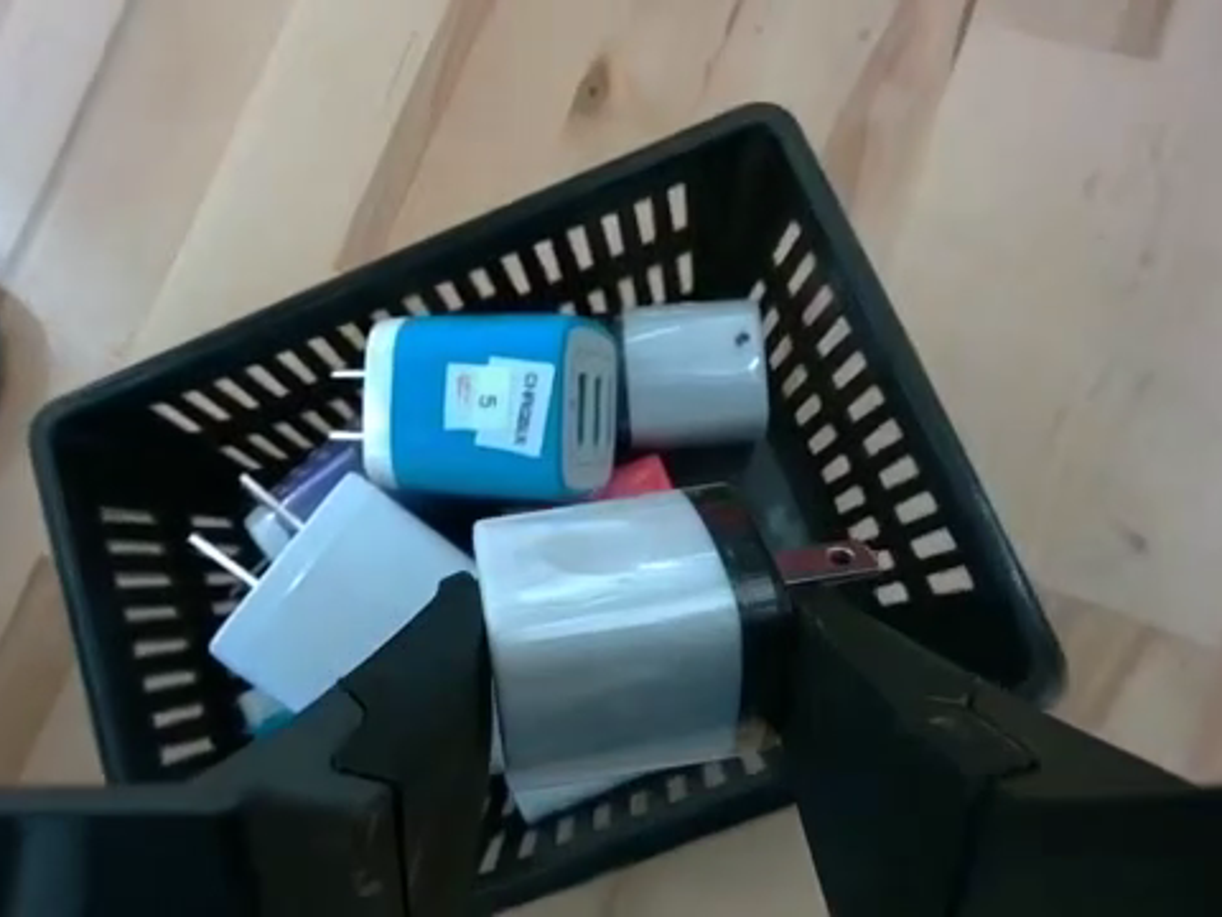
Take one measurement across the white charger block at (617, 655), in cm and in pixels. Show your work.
Real span ≈ 3.2 cm
Edge pixels: (594, 502), (636, 777)
Span in pixels = √((636 − 594)² + (777 − 502)²) = 278 px
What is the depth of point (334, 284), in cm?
15.2
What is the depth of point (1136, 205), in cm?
18.6
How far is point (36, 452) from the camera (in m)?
0.15
